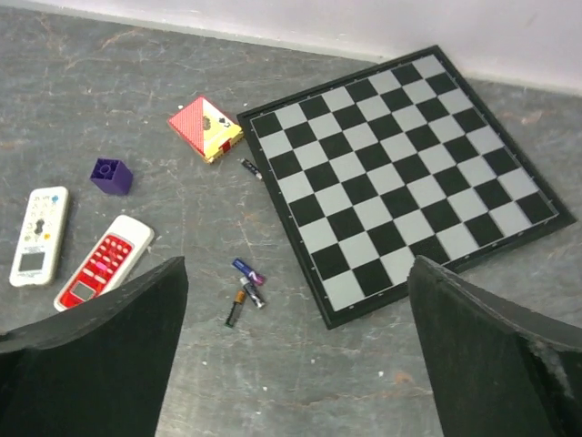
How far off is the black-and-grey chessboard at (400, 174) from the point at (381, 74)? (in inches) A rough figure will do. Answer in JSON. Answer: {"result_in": 7}
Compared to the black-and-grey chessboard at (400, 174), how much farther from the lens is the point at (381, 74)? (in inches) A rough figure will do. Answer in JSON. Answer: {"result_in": 3}
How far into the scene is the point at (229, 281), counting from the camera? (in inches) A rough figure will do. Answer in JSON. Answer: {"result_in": 18}
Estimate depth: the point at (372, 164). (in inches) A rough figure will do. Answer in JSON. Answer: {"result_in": 19}
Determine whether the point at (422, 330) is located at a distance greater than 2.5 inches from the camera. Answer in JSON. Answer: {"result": true}
